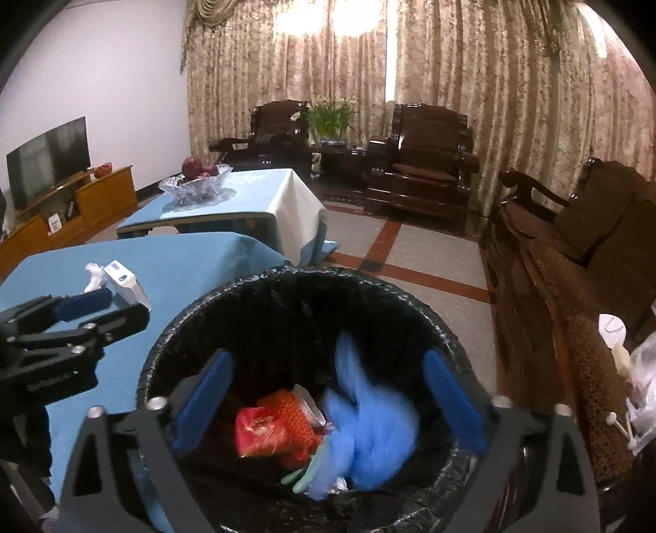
Roughly how far is the spot at (188, 252) from the spot at (186, 118) in the actual scene? -> 4.00 m
is the spot at (406, 210) closer than 5 m to the camera
Answer yes or no. -> yes
Taking the spot at (188, 252) as the closer one, how much farther is the spot at (186, 118)? -> 2.45 m
The spot at (352, 126) vs the spot at (233, 226): how much deeper into the scene is the first? -> 1.63 m
From the camera's point of view, is the spot at (273, 158) or the spot at (317, 110) farther away? -> the spot at (273, 158)
I'd like to know the distance between the spot at (273, 158) and the spot at (317, 110). -> 0.59 m
What's the length of the vector from the spot at (352, 126) to the spot at (233, 226)? -> 2.24 m
